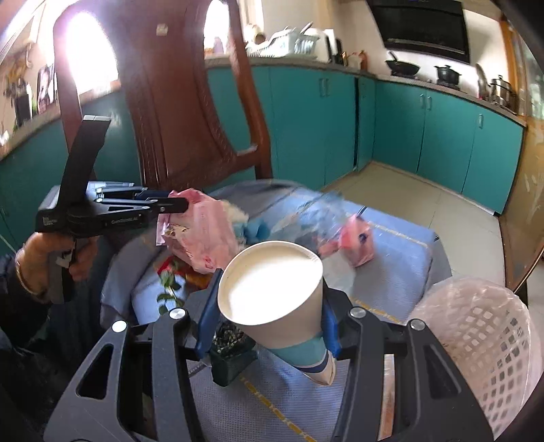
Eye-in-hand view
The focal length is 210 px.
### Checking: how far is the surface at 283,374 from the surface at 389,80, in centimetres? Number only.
176.2

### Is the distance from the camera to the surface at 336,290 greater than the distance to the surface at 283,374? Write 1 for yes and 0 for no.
0

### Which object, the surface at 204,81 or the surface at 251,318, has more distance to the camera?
surface at 204,81

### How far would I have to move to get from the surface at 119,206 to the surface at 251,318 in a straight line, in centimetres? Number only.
15.2

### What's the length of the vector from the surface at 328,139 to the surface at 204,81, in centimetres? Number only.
90.2

